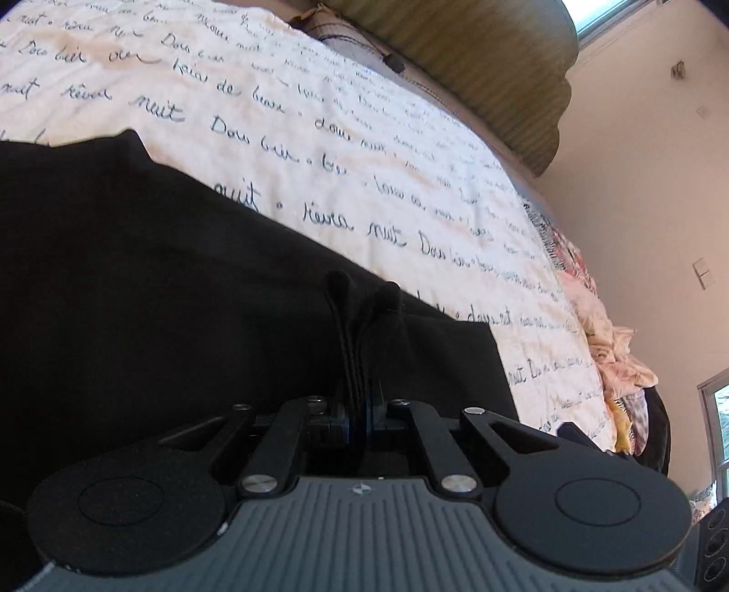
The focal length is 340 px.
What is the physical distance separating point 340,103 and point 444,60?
4.132 feet

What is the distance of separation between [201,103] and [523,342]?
428mm

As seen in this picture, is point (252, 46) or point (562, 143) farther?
point (562, 143)

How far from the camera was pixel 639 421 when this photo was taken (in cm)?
77.7

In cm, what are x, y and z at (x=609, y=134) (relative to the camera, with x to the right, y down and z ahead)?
(174.0, -119.1, 166.2)

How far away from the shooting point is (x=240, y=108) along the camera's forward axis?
0.25m

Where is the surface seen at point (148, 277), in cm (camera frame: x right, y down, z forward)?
(-8.9, -1.1, 12.2)

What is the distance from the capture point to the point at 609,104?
150.1cm

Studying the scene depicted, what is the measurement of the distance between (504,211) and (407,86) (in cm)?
56.3

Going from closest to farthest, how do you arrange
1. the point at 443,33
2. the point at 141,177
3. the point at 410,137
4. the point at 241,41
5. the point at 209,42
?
the point at 141,177 → the point at 209,42 → the point at 241,41 → the point at 410,137 → the point at 443,33

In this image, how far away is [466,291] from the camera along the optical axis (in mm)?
341

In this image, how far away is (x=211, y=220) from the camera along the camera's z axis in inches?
6.09

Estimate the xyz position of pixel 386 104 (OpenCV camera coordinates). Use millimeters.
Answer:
(43, -327, 485)

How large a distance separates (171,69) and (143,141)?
0.367 ft

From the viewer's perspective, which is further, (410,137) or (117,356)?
(410,137)

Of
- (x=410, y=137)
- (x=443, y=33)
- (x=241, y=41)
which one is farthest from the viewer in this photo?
(x=443, y=33)

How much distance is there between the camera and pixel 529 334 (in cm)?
41.1

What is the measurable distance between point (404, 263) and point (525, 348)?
215 mm

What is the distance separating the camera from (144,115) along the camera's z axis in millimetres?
177

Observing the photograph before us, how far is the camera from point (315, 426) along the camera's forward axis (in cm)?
10.0

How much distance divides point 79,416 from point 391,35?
152.1cm

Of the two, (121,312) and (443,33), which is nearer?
(121,312)

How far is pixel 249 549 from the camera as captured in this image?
0.04 metres
